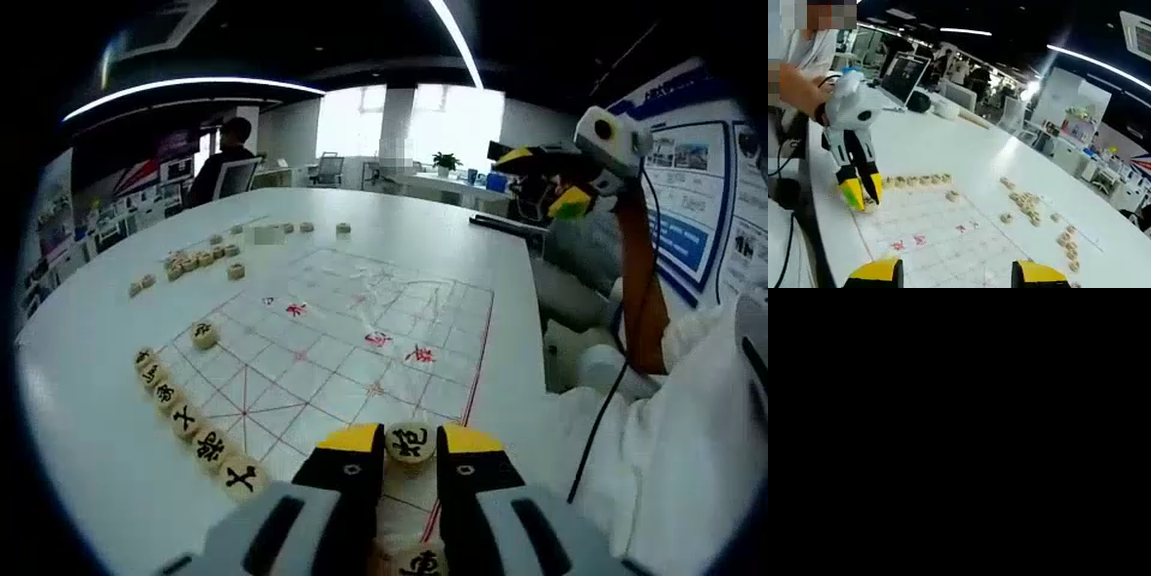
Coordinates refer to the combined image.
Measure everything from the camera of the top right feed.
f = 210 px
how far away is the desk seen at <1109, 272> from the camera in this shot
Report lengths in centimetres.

33.4 centimetres

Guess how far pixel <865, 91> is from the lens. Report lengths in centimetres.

27.4 centimetres

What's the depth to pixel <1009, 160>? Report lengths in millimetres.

836 millimetres

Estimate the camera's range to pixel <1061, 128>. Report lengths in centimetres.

380.4 centimetres

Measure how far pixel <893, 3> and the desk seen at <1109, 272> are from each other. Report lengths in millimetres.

5783 millimetres

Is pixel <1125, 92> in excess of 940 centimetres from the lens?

no

